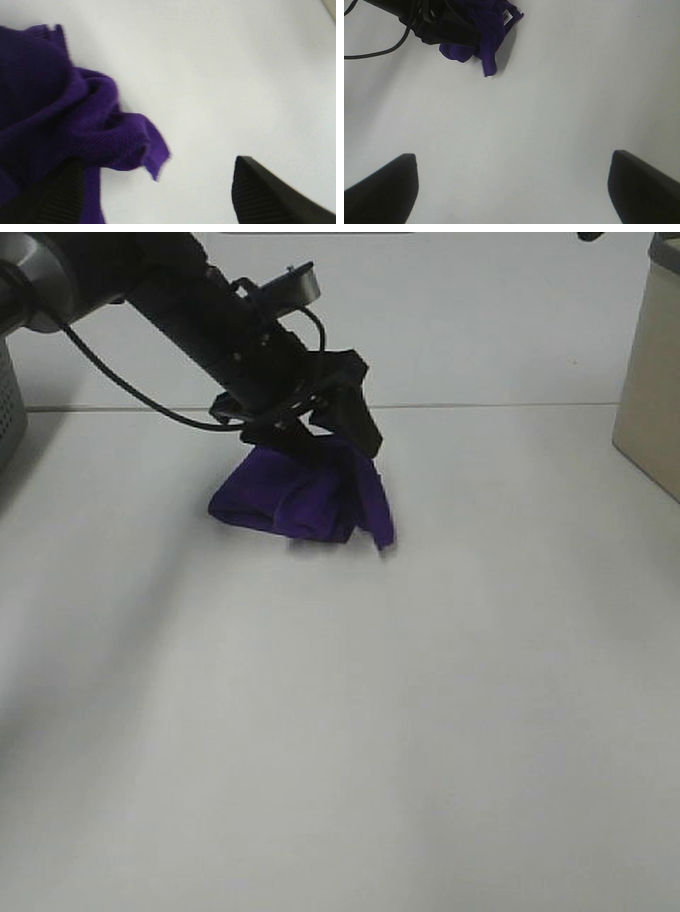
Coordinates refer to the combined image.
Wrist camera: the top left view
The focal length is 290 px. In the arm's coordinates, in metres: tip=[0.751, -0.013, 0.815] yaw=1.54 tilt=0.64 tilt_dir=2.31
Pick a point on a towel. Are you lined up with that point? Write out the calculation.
Towel: pixel (35, 97)
Spot straight below the gripper: (94, 154)
Offset right in the image ≈ -0.042 m
Offset up in the image ≈ 0.034 m
Image right, in the arm's axes = (cos(yaw), sin(yaw)) = (cos(1.54), sin(1.54)) = (0.031, 1.000)
Image up, in the arm's axes = (-sin(yaw), cos(yaw)) = (-1.000, 0.031)
Move = offset right × image right + offset up × image up = -0.042 × (0.031, 1.000) + 0.034 × (-1.000, 0.031) = (-0.035, -0.041) m
Goal = tip + move = (0.751, -0.013) + (-0.035, -0.041) = (0.716, -0.054) m
Length of the move = √((-0.035)² + (-0.041)²) = 0.054 m
Lined up (within 0.02 m)? 0.054 ≥ 0.02, so no
